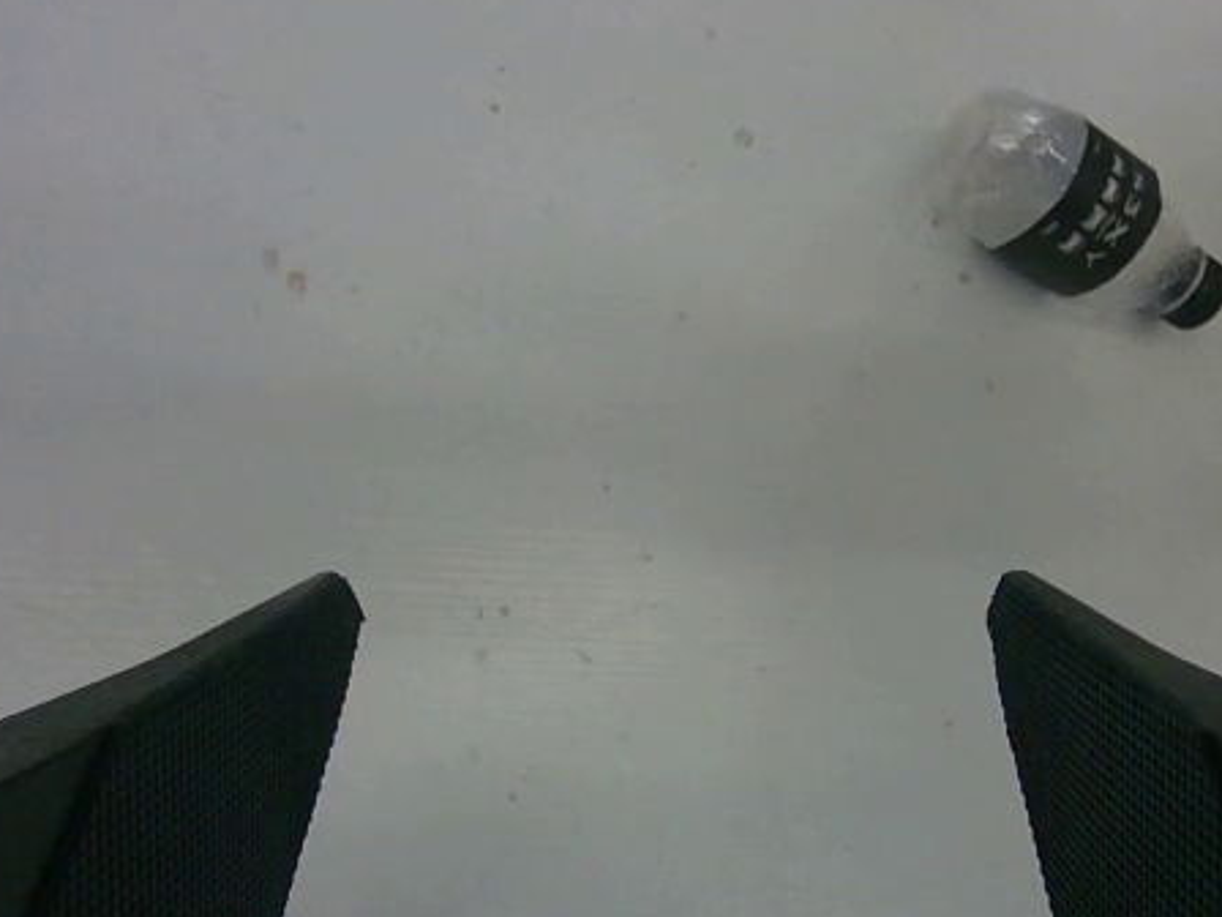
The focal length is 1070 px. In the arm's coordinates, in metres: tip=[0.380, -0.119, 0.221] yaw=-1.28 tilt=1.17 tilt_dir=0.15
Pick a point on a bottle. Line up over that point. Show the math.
Bottle: pixel (1043, 189)
Spot straight below the gripper: (465, 735)
Gap right in the picture ≈ 0.192 m
Gap up in the picture ≈ 0.202 m
Picture right, in the arm's axes = (cos(yaw), sin(yaw)) = (cos(-1.28), sin(-1.28)) = (0.287, -0.958)
Picture up, in the arm's axes = (-sin(yaw), cos(yaw)) = (0.958, 0.287)
Move = gap right · picture right + gap up · picture up = 0.192 · (0.287, -0.958) + 0.202 · (0.958, 0.287) = (0.249, -0.126) m
New position = tip + move = (0.380, -0.119) + (0.249, -0.126) = (0.629, -0.245) m
Distance to move = √(0.249² + (-0.126)²) = 0.279 m
Lined up already (within 0.02 m)? 0.279 ≥ 0.02, so no
